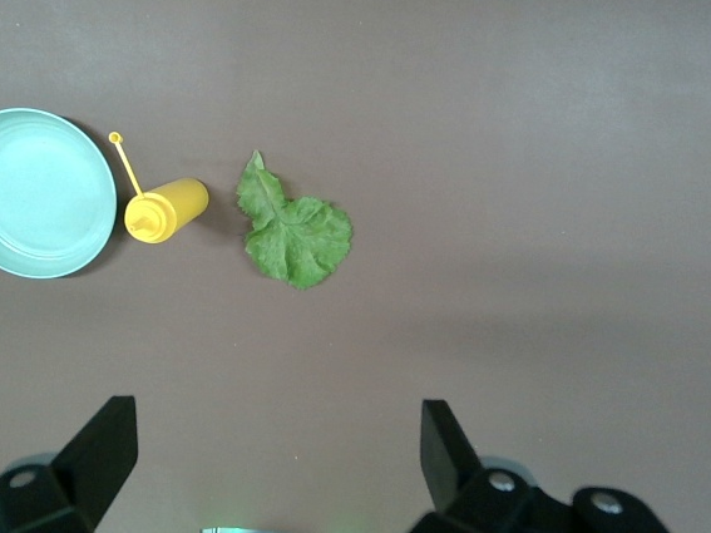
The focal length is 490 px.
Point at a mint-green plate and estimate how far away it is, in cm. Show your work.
Position in the image: (29, 192)
Edge pixels: (8, 271), (53, 115)
Apparent span = sqrt((53 - 8)^2 + (271 - 115)^2) = 162 px
True span: about 19.6 cm
Depth = focal length * true span / apparent span = 490 * 19.6 / 162 = 59.3 cm
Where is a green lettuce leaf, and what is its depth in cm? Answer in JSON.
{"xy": [295, 232], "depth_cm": 57.3}
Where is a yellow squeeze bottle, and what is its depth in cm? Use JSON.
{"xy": [164, 211], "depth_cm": 43.6}
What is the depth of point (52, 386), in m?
0.633
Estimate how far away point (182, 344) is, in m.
0.617
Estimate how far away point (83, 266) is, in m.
0.599
